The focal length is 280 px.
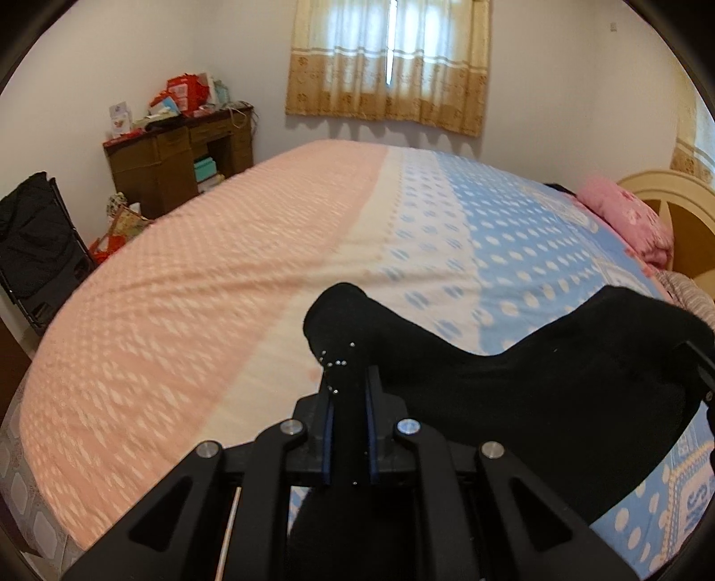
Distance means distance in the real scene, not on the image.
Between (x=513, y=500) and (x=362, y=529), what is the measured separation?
0.058 m

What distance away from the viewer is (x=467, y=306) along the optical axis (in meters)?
0.323

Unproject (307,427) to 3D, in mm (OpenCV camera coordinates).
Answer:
(-13, 38, 79)

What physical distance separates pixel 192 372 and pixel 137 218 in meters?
1.593

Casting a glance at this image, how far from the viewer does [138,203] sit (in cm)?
126.4

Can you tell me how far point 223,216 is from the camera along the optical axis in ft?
1.477

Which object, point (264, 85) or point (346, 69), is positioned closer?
point (346, 69)

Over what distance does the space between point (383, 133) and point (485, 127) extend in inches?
31.68

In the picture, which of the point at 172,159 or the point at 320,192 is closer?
the point at 320,192

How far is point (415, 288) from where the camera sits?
340 mm

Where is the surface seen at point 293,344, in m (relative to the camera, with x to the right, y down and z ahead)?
(-0.054, 0.038, 0.261)

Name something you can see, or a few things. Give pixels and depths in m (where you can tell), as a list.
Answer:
- bed [224,268]: 0.327 m
- cluttered wooden desk [179,157]: 1.237 m
- pink pillow [626,219]
- curtained window [389,63]

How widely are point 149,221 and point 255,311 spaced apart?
58.03 inches

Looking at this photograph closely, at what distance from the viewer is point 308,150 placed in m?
0.958

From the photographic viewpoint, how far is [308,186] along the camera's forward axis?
1.965ft

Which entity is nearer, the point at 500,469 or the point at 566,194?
the point at 500,469

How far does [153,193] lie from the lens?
1217mm

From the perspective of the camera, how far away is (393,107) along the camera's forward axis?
1588 millimetres
